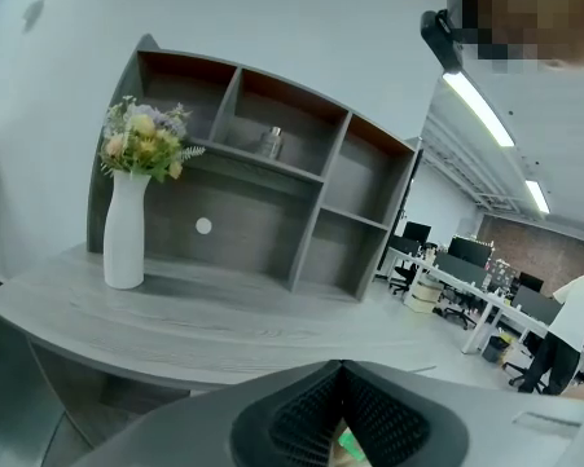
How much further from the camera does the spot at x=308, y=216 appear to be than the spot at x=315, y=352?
roughly 24.0 centimetres
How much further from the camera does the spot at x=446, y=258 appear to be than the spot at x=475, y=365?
roughly 87.2 centimetres
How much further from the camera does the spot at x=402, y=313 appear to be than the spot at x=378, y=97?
roughly 167.8 centimetres
